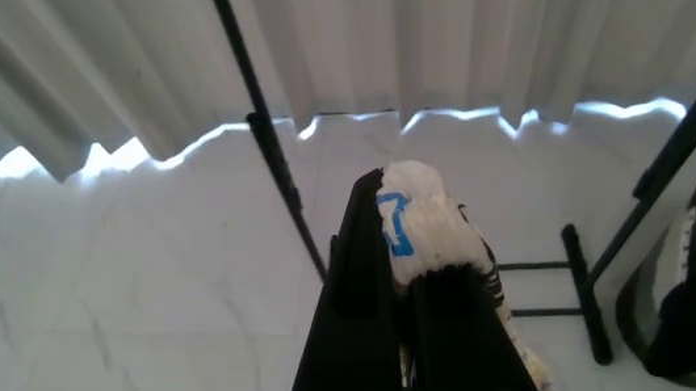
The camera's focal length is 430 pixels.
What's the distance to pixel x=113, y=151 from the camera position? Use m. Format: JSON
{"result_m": 1.68}
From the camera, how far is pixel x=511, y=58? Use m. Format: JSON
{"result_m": 1.36}
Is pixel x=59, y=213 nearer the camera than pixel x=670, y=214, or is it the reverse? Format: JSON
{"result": "pixel x=670, y=214"}
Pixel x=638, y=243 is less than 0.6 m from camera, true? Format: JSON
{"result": false}
